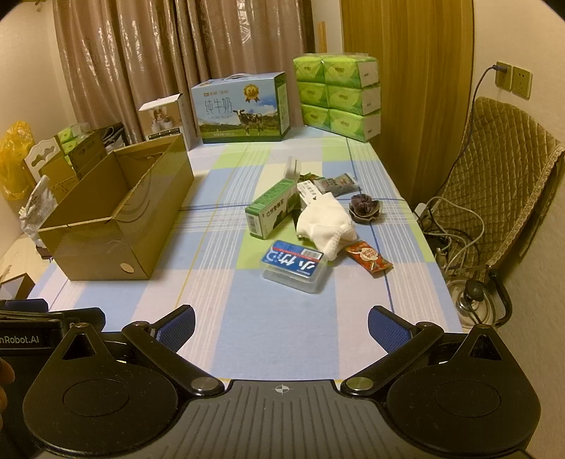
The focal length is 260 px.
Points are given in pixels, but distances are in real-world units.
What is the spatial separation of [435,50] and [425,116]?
0.262m

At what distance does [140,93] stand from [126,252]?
1.631 m

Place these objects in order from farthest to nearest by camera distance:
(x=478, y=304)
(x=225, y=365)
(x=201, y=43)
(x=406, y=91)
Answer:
(x=201, y=43)
(x=406, y=91)
(x=478, y=304)
(x=225, y=365)

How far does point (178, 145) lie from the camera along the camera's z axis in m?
0.532

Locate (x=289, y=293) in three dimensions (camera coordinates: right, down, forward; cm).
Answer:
(1.2, 6.7, 35.7)

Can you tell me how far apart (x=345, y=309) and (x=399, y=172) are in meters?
0.803

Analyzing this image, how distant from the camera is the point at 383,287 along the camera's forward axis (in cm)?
34.3

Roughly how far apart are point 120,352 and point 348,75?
0.747 m

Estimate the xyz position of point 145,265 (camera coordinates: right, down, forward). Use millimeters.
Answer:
(-218, 34, 387)

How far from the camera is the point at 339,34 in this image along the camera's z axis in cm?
63.6

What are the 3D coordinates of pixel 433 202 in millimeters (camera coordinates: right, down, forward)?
(669, -185, 1013)

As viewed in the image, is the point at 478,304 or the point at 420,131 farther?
the point at 420,131

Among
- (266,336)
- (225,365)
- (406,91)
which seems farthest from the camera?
(406,91)

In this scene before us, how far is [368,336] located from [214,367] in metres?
0.188

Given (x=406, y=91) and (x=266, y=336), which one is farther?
(x=406, y=91)

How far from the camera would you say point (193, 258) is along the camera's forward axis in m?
0.426

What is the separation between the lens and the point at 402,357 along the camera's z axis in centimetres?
6.7

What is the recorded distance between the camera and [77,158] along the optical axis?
1031 mm

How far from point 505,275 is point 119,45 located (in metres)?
2.359

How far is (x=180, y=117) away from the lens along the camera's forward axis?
0.706 m

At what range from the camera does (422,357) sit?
6.8 centimetres

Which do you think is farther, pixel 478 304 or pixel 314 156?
pixel 314 156

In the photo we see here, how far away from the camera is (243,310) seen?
34.3 centimetres
